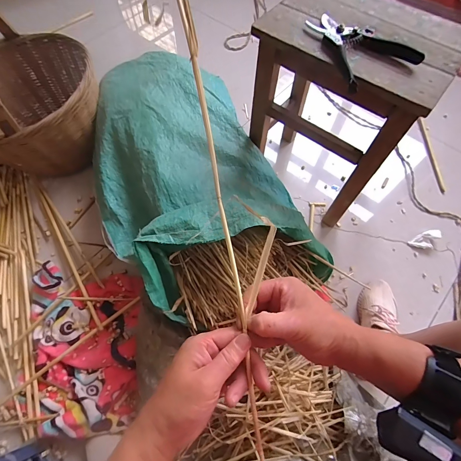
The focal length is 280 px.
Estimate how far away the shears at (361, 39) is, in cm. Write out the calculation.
Opposite edges: (320, 18), (421, 63)
Actual span across the view ~ 19.1 cm
Apparent span = sqrt((421 - 320)**2 + (63 - 18)**2) = 111 px
Distance = focal length * actual span / apparent span = 280 * 19.1 / 111 = 48.2 cm
